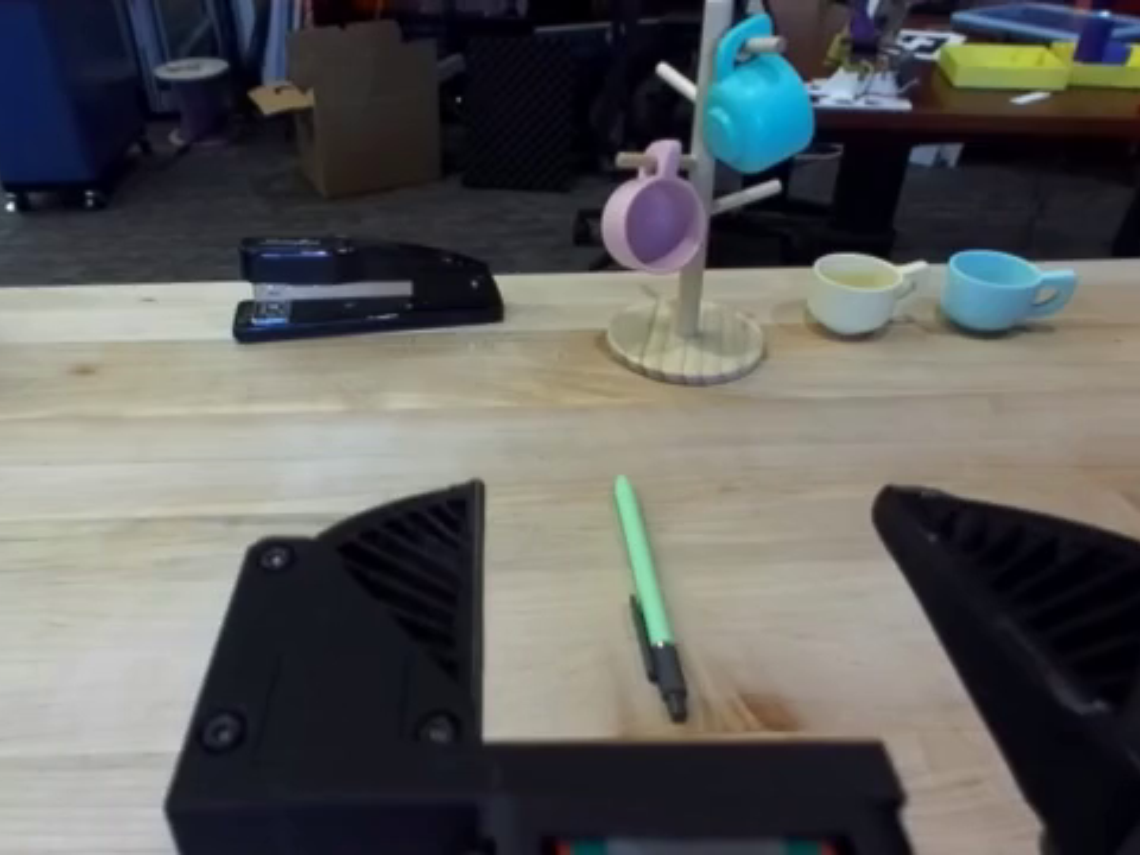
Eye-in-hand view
[INFO] the blue cup seen at (993, 293) - width: 76 millimeters
[INFO] farther object (the blue cup seen at (993, 293) | the green pen seen at (649, 616)): The blue cup
